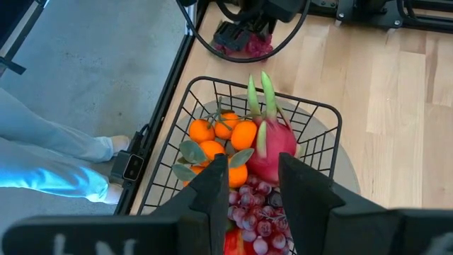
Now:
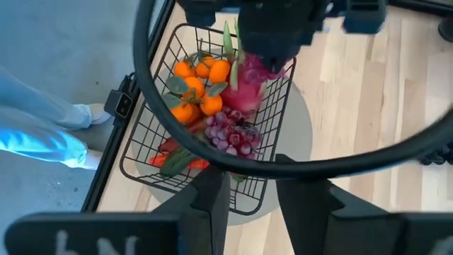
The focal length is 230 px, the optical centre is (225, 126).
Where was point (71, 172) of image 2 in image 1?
[92, 206]
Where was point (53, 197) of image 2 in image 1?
hidden
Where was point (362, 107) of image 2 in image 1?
[427, 166]
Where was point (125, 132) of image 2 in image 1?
[135, 196]
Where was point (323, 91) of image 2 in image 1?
[373, 145]
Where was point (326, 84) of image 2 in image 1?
[375, 135]
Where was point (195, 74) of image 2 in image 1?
[214, 135]
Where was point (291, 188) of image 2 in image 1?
on the gripper
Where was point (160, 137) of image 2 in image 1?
hidden
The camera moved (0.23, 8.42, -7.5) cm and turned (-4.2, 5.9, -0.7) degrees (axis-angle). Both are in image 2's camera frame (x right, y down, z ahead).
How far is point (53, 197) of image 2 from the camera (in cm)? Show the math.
Match in image 1: hidden, so can't triangulate
Depth ~ 122.9 cm
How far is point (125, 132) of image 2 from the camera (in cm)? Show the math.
Match in image 1: (135, 196)
Lens distortion: small
Corrected for the turn = (135, 196) rotated by (4.2, -5.9, 0.7) degrees = (108, 179)
Shift in y = 179 - 132 = 47 px
Pixels from centre = 179 - 126 = 53 px
Depth = (focal length * move down - pixels from centre * move ahead) / shift = (230 * 8.42 - 53 * (-7.5)) / 47 = (1936.6 - (-397.5)) / 47 = 2334.1 / 47 = 49.7 cm
